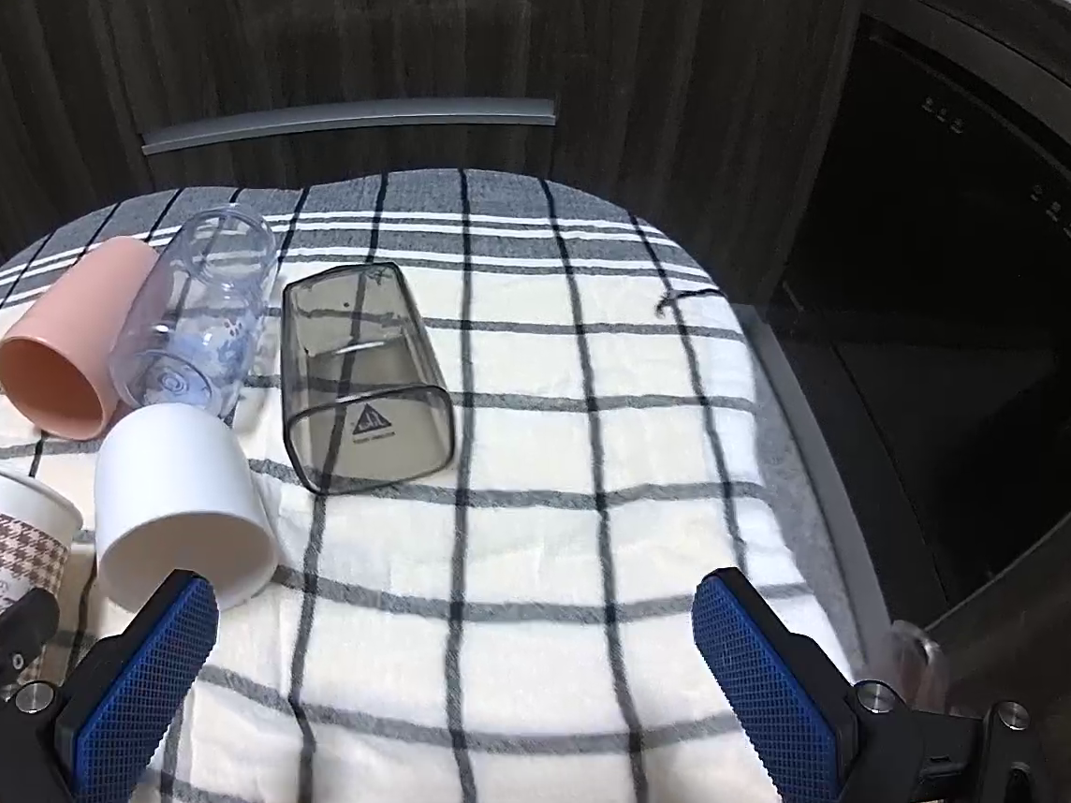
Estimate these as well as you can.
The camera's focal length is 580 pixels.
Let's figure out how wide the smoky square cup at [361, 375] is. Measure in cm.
Approximately 6.2 centimetres
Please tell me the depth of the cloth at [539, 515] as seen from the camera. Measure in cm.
Approximately 23.8 centimetres
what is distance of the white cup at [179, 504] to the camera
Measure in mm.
Approximately 167 millimetres
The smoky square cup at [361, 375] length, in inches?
Approximately 4.1 inches
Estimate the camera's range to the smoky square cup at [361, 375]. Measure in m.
Approximately 0.218 metres
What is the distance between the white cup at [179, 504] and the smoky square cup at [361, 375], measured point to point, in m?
Approximately 0.085 metres
